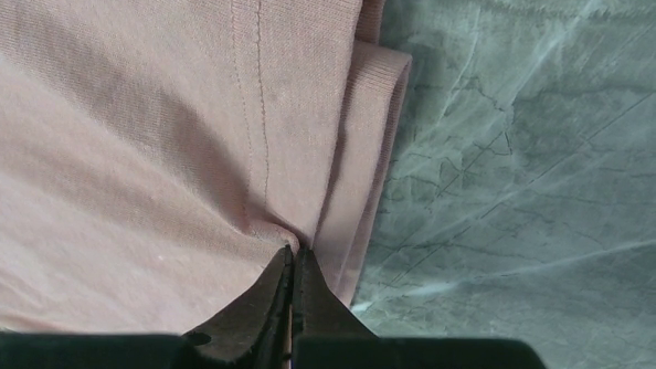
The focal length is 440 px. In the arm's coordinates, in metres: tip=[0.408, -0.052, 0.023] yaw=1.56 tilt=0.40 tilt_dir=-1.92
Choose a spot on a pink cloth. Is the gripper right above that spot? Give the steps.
Pink cloth: at (173, 109)
Spot straight below the gripper: (304, 242)
Error right in the image ≈ -0.041 m
Error up in the image ≈ 0.047 m
Image right, in the arm's axes = (cos(yaw), sin(yaw)) = (cos(1.56), sin(1.56)) = (0.011, 1.000)
Image up, in the arm's axes = (-sin(yaw), cos(yaw)) = (-1.000, 0.011)
Move = error right · image right + error up · image up = -0.041 · (0.011, 1.000) + 0.047 · (-1.000, 0.011) = (-0.047, -0.040) m
New position = tip + move = (0.408, -0.052) + (-0.047, -0.040) = (0.361, -0.092) m
Length of the move = √((-0.047)² + (-0.040)²) = 0.062 m
Lined up (within 0.02 m)? 0.062 ≥ 0.02, so no
